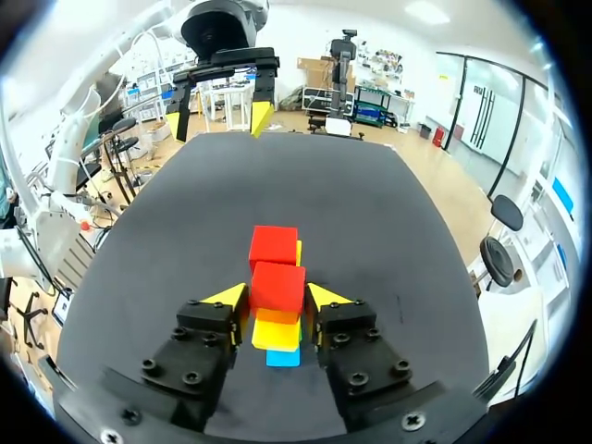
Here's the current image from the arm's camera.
Q: So how far away from us is point (296, 96) in this picture, in metres?
A: 3.42
Q: Which one is closer to the lens, point (129, 156) or point (302, 209), in this image?
A: point (302, 209)
Q: Point (210, 154) — depth, in metres?
A: 0.47
Q: Which is more close to camera, point (311, 229) or point (263, 361)?
A: point (263, 361)
Q: How far back from the lens is point (425, 231), in metres?
A: 0.30
Q: Next, the distance between point (302, 209) and point (311, 229). Answer in metres.
A: 0.05
